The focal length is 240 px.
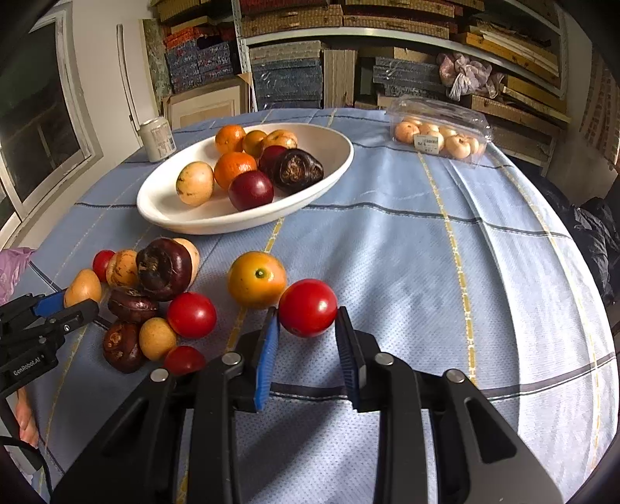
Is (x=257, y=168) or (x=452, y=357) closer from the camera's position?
(x=452, y=357)

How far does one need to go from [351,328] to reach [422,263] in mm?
102

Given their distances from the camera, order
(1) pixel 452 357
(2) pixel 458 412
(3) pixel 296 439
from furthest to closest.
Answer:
(1) pixel 452 357 → (3) pixel 296 439 → (2) pixel 458 412

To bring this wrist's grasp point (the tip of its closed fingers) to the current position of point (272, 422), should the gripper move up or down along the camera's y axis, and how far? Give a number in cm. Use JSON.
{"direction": "down", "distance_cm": 5.2}

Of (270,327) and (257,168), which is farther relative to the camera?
(257,168)

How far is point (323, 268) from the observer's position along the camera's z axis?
174 mm

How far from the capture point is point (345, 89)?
103.7 cm

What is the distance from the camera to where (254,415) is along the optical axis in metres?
0.107

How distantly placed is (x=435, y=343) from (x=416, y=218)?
0.122 metres

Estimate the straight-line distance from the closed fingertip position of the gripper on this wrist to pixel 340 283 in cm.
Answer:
4.4

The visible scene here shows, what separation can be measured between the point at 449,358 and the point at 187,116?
1610mm

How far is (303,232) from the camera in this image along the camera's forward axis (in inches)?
7.95

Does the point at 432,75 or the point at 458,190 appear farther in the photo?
the point at 432,75

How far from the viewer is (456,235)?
18.6 centimetres

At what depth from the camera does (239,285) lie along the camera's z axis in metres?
0.133

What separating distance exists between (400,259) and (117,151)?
5.163 ft

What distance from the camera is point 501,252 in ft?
0.543

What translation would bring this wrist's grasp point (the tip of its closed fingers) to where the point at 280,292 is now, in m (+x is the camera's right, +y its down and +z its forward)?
(-0.016, -0.015, 0.009)

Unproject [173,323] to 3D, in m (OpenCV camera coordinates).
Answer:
(-0.082, 0.042, 0.126)

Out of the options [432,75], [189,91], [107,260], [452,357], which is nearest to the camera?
[452,357]

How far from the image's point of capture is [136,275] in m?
0.158

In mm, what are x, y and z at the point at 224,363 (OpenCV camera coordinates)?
(-29, 38, 74)

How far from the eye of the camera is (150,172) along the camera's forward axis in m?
0.358

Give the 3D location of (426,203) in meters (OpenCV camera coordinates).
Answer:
(0.124, -0.054, 0.221)

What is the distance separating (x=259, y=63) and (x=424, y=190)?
1.300 meters

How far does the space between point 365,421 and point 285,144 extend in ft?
0.907

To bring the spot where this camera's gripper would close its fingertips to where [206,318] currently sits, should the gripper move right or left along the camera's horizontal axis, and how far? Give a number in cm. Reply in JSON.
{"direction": "left", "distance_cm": 6.1}
